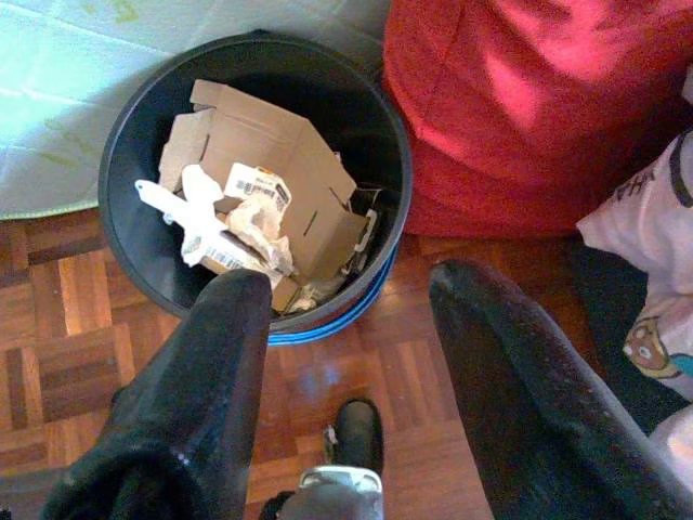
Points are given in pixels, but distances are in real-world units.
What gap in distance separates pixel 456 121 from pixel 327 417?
47.0cm

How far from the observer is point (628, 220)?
41.7 cm

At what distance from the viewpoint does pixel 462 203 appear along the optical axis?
1.655ft

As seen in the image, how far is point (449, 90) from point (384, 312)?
0.40m

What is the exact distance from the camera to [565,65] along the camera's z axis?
0.30m

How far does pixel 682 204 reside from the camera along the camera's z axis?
0.36 m

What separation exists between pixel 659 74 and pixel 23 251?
86.5 cm

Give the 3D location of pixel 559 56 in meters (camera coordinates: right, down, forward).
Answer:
(0.144, -0.132, 0.292)

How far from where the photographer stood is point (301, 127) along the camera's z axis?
48.4 centimetres

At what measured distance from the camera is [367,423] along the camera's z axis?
0.61 m

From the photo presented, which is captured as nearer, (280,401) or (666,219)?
(666,219)

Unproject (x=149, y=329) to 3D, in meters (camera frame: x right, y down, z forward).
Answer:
(-0.307, 0.118, 0.691)

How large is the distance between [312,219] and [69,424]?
20.83 inches

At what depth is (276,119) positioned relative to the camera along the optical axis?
1.621 ft

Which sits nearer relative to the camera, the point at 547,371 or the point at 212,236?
the point at 547,371

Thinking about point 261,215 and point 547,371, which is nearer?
point 547,371

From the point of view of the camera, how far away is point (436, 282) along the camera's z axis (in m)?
0.10

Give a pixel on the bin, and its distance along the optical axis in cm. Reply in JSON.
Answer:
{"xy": [255, 174], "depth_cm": 52.4}
